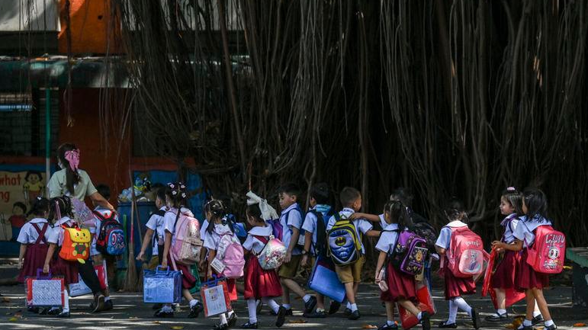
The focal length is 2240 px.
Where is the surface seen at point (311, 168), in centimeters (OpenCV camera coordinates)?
(19, 4, 2381)

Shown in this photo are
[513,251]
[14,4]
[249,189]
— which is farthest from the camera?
[14,4]

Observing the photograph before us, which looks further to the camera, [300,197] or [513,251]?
[300,197]

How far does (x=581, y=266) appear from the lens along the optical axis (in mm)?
20252

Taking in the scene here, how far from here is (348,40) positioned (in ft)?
78.1

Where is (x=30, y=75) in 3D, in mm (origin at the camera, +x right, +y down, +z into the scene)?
(-3337, -1141, 28372)

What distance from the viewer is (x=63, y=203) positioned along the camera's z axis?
20.3 metres

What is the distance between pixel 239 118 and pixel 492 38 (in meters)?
2.84

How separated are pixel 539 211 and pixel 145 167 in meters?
12.9

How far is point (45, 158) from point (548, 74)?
10607mm

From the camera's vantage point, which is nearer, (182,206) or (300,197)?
(182,206)

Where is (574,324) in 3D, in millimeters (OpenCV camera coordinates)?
(2393, 1359, 19081)

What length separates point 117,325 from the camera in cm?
1934

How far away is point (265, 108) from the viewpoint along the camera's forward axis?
23.5 m

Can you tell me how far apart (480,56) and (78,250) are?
15.0 feet

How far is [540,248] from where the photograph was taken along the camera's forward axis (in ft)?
58.7

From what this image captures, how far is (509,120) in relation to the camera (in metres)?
22.5

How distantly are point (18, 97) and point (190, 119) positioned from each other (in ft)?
25.6

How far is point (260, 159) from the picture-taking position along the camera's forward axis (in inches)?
945

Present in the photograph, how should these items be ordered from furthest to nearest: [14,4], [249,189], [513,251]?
[14,4], [249,189], [513,251]

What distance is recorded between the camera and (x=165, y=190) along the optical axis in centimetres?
2002

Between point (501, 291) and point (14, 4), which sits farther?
point (14, 4)

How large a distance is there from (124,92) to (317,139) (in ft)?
15.8
